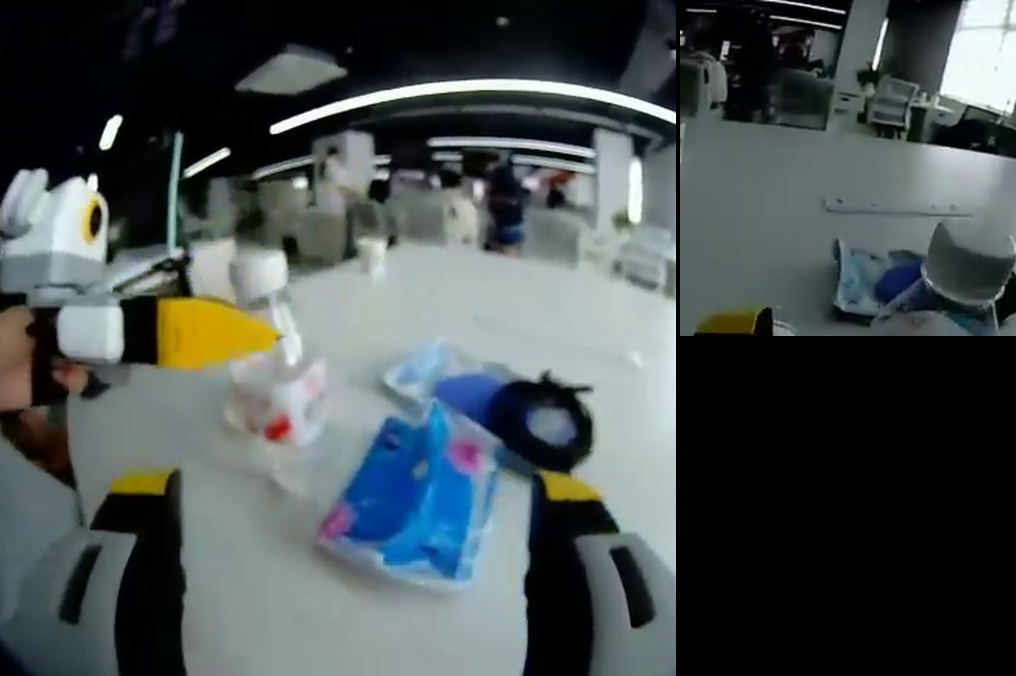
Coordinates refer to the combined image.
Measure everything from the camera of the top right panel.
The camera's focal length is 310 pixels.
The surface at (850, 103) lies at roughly 300.0 centimeters from the camera.
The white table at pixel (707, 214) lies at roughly 41.0 centimeters from the camera.
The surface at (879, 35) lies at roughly 539.7 centimeters from the camera.
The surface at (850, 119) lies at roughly 308.5 centimeters from the camera.
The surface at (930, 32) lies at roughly 483.4 centimeters from the camera.
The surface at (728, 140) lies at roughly 76.8 centimeters from the camera.
